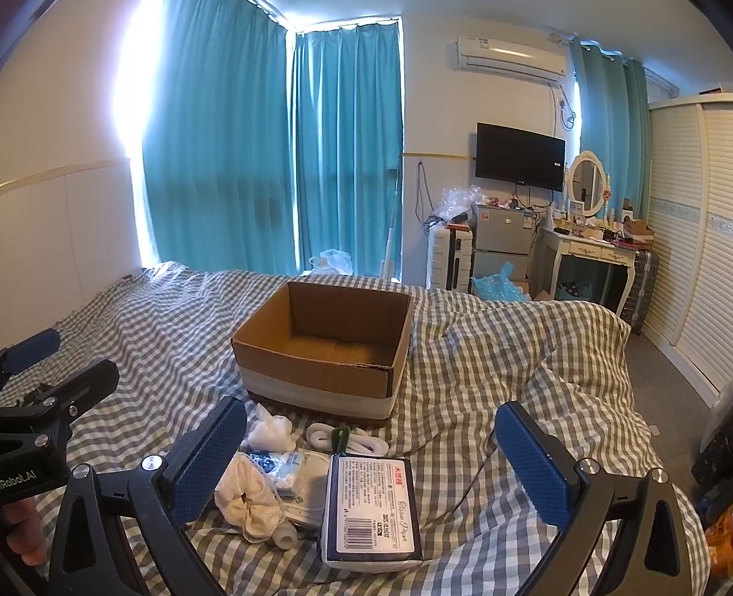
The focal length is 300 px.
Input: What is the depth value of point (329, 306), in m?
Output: 0.516 m.
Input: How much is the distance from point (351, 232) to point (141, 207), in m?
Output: 1.766 m.
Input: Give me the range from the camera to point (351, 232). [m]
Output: 2.486 m.
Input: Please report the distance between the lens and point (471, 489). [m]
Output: 0.263 m.
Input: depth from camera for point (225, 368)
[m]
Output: 0.460 m.
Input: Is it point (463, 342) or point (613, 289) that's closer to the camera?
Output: Point (463, 342).
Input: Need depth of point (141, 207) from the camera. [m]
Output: 0.915 m.
